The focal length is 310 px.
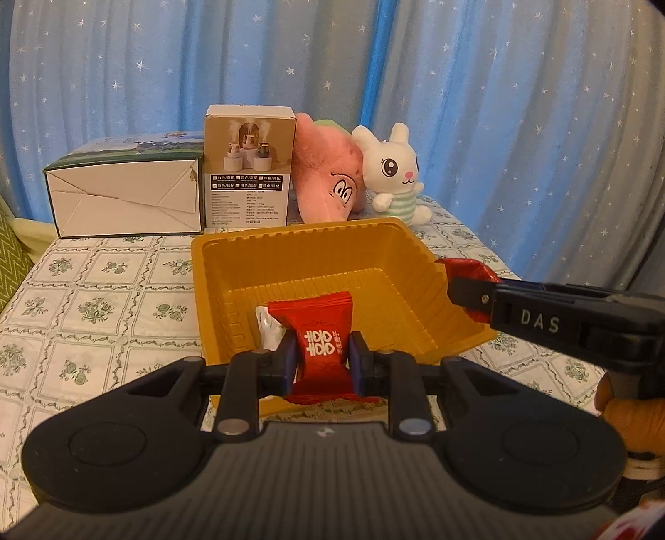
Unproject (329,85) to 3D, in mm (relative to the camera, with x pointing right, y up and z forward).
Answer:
(11, 369, 572)

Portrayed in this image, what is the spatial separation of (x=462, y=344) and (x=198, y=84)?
0.80 m

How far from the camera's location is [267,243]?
0.35 metres

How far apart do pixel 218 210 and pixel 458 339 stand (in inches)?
15.28

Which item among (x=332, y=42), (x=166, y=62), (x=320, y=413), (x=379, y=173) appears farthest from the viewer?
(x=166, y=62)

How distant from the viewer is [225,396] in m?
0.07

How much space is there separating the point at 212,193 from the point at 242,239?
159 millimetres

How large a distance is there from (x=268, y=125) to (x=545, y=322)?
0.42 meters

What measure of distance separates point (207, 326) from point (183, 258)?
20.2 centimetres

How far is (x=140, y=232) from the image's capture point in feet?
1.39

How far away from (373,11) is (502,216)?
660 mm

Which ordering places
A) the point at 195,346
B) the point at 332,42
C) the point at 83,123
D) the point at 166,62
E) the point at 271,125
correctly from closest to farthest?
1. the point at 195,346
2. the point at 271,125
3. the point at 332,42
4. the point at 166,62
5. the point at 83,123

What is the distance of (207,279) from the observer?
0.925 ft

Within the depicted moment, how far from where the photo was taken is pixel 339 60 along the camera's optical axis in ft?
1.77

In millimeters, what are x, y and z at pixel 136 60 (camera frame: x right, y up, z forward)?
(-467, 503, 545)

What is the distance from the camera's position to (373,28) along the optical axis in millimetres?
506

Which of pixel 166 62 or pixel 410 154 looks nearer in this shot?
pixel 410 154

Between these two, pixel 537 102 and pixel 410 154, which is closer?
pixel 410 154

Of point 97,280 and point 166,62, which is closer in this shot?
point 97,280

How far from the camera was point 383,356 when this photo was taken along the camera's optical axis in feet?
0.34

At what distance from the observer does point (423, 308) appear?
362 millimetres

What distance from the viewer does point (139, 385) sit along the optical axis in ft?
0.23

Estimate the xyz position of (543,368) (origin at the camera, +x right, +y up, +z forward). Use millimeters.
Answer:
(289, -139, 316)
